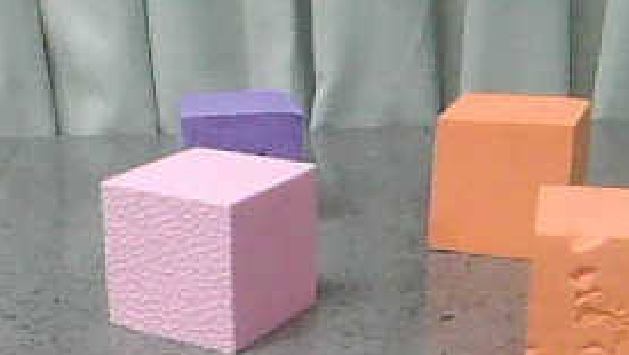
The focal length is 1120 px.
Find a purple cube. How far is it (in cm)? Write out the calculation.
Pixel: (261, 122)
Opposite edges: (181, 124), (303, 124)
Size in the image = 303 - 181 = 122 px
True size ≈ 5.8 cm
Depth = focal length × true size / size in the image = 1120 × 5.8 / 122 = 53.2 cm
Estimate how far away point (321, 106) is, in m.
0.756
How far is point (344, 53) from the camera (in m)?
0.740
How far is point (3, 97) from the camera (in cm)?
75.6
